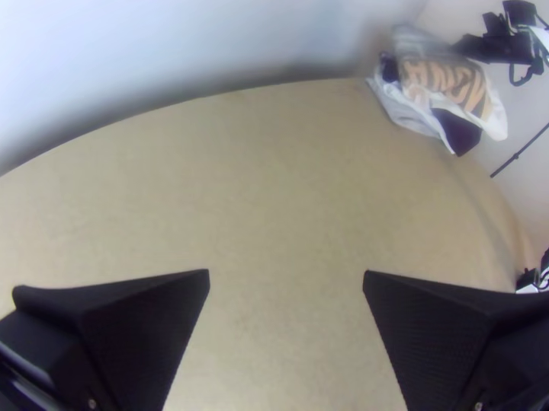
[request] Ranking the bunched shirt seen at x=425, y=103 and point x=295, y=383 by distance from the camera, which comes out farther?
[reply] The bunched shirt seen at x=425, y=103.
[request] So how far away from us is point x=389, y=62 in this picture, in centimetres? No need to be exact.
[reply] Roughly 52 centimetres.
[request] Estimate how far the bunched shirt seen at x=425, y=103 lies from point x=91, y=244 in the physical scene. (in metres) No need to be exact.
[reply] Roughly 0.63 metres.
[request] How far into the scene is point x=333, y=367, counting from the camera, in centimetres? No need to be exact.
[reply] Roughly 23 centimetres.
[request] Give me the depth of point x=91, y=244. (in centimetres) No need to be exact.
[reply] Roughly 23 centimetres.
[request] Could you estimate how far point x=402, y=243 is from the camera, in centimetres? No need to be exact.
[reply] Roughly 35 centimetres.
